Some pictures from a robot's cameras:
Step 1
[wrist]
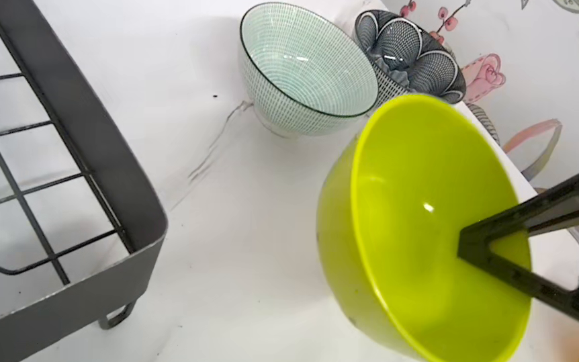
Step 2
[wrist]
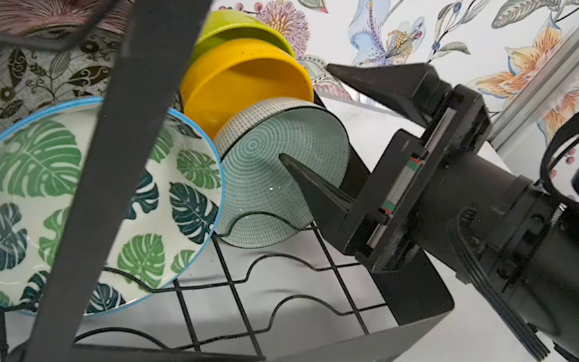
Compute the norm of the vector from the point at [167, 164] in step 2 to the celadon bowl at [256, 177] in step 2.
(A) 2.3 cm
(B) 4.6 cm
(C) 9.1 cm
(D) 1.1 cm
C
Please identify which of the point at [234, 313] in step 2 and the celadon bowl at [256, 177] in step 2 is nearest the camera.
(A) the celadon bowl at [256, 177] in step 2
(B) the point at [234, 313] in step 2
B
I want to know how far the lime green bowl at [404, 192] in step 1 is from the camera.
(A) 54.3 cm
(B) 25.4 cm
B
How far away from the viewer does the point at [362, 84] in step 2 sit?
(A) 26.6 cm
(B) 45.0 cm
A
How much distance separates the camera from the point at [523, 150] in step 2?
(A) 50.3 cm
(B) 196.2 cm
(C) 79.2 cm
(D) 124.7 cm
C
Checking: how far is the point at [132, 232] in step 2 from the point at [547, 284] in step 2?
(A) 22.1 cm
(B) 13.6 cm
A
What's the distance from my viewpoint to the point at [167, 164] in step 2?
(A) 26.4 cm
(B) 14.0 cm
A
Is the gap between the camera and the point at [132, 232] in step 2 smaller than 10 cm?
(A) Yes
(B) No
B
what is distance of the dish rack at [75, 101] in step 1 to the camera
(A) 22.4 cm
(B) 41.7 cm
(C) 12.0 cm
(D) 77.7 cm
A
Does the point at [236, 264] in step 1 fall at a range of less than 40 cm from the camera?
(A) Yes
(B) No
A
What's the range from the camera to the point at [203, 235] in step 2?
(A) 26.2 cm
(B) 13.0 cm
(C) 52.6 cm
A
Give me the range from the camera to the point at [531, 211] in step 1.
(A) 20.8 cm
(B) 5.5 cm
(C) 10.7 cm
A
